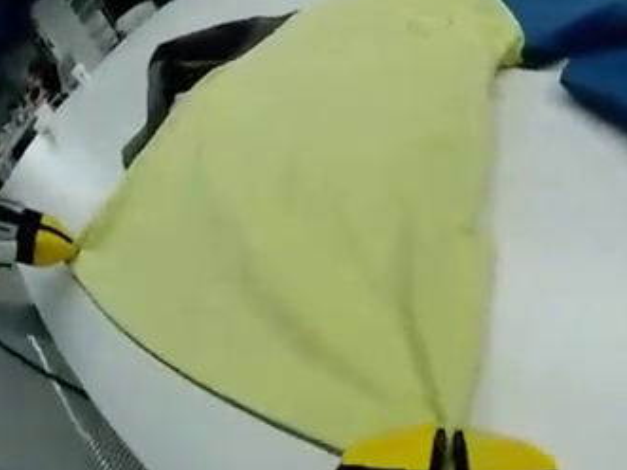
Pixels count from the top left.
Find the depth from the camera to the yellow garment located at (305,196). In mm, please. 216 millimetres or so.
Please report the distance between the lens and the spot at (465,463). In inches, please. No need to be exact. Depth: 3 inches.
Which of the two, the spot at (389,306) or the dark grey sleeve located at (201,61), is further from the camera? The dark grey sleeve located at (201,61) is further away.
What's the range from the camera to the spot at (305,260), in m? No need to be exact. Looks like 0.19 metres.
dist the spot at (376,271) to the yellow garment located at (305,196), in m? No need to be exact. Best guess: 0.07 metres.
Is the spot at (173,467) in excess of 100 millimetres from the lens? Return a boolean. true
